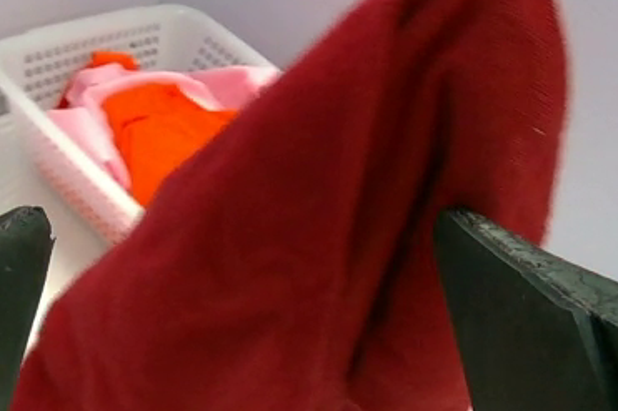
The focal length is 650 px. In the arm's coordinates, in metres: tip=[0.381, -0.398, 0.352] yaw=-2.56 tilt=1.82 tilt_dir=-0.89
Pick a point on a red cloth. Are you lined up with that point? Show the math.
Red cloth: pixel (205, 375)
Where the gripper would land, going straight down: (230, 237)
Gap right in the image ≈ 0.006 m, ignoring height (the point only appears left of the landing spot because of the viewpoint)
Gap up in the image ≈ -0.010 m
Image right, in the arm's axes = (cos(yaw), sin(yaw)) = (cos(-2.56), sin(-2.56)) = (-0.836, -0.549)
Image up, in the arm's axes = (-sin(yaw), cos(yaw)) = (0.549, -0.836)
Move = gap right · image right + gap up · image up = 0.006 · (-0.836, -0.549) + (-0.010) · (0.549, -0.836) = (-0.011, 0.005) m
New position = tip + move = (0.381, -0.398) + (-0.011, 0.005) = (0.370, -0.393) m
Distance to move = √((-0.011)² + 0.005²) = 0.012 m
Lined up (within 0.02 m)? 0.012 < 0.02, so yes
